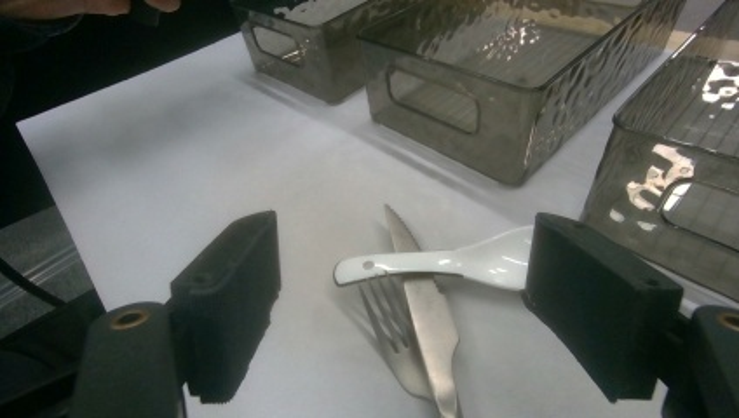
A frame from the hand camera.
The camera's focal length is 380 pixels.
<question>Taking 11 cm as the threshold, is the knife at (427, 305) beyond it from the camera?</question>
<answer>Yes</answer>
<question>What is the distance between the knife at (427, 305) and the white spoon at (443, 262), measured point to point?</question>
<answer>About 2.6 cm</answer>
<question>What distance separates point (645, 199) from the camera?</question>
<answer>About 18.9 cm</answer>
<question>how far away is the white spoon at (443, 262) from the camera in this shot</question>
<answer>About 20.7 cm</answer>
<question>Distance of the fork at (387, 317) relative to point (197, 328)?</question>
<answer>About 14.6 cm</answer>
